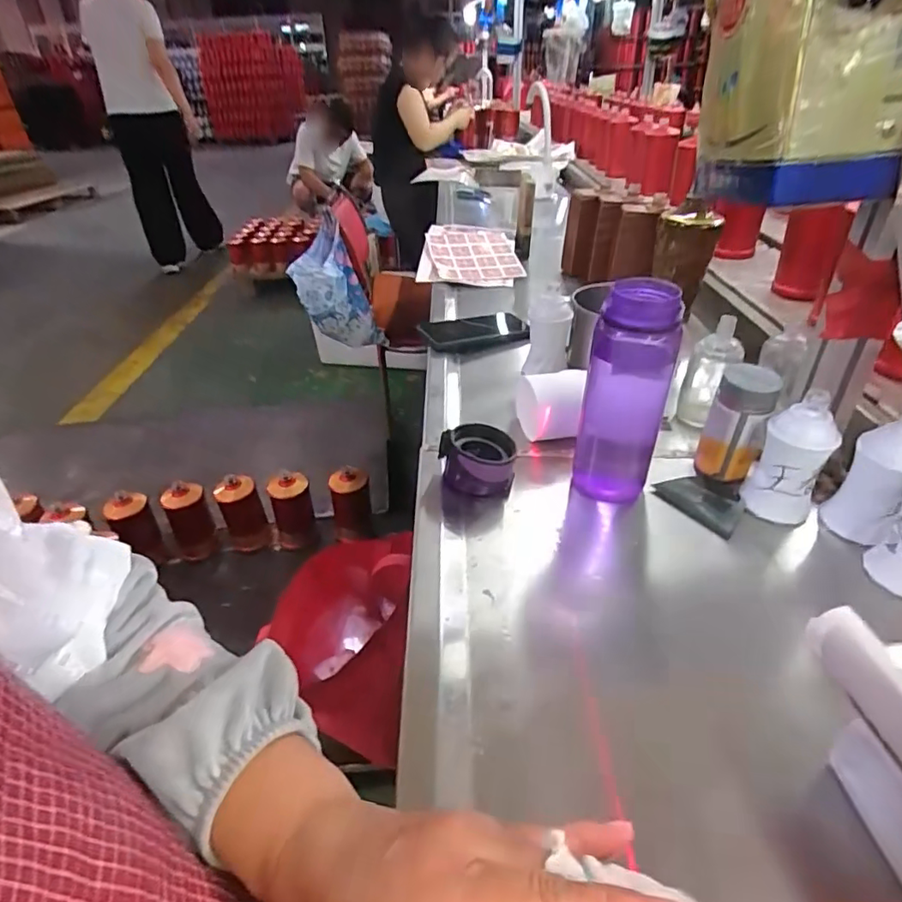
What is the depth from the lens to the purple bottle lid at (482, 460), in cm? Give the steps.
Edge pixels: (438, 456), (516, 456)
Actual size across the line of sight ≈ 7.7 cm
Apparent size = 516 - 438 = 78 px
Focal length ≈ 560 px
Distance = focal length · actual size / apparent size = 560 · 7.7 / 78 = 55.3 cm
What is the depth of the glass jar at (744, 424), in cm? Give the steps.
Edge pixels: (757, 364), (716, 482)
Actual size across the line of sight ≈ 12.3 cm
Apparent size = √((757 - 716)² + (482 - 364)²) = 125 px
Distance = focal length · actual size / apparent size = 560 · 12.3 / 125 = 55.1 cm
